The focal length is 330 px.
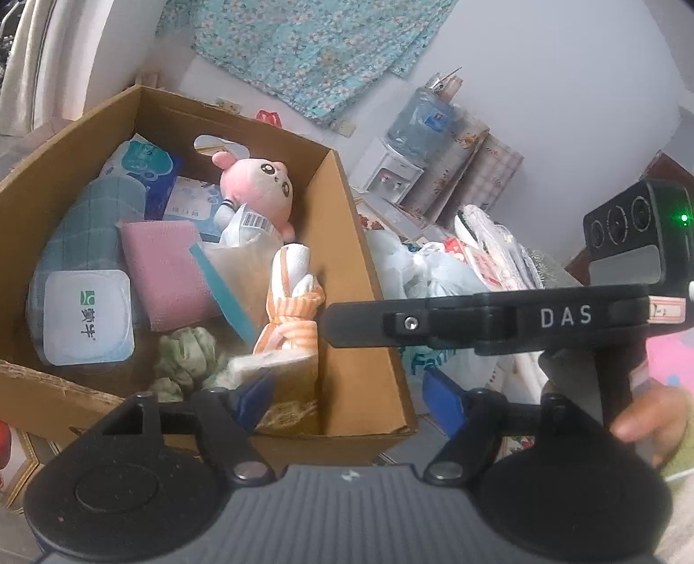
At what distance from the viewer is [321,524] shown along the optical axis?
0.045m

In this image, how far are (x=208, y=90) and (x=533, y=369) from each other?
1.922 metres

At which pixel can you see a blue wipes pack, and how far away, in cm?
(144,169), 30.9 cm

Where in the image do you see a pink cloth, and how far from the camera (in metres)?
(167, 273), 0.241 metres

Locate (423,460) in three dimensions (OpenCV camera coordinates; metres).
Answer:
(0.078, 0.180, 0.297)

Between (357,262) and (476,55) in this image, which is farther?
(476,55)

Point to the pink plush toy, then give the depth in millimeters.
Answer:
(258, 184), 358 millimeters

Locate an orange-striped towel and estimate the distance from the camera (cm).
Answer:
[293, 318], 26.6 cm

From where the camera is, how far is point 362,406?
0.673ft

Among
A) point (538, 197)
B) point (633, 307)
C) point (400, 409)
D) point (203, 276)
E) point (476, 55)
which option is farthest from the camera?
point (538, 197)

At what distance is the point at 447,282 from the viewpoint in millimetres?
346

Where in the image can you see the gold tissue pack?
(289,393)

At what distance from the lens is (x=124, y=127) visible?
0.308 metres

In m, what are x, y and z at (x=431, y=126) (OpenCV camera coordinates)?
(0.449, -0.836, 1.601)

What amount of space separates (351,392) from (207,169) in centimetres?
34.1

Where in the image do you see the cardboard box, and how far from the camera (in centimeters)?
(360, 269), 26.6 centimeters

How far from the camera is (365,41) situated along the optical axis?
1.439 metres

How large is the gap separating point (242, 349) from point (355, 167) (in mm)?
1844

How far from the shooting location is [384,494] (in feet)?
0.173

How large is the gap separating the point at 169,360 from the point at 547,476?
0.229 meters

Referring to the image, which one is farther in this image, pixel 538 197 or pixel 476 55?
pixel 538 197

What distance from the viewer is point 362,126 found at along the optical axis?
1.788 m

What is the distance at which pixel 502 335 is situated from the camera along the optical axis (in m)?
0.091
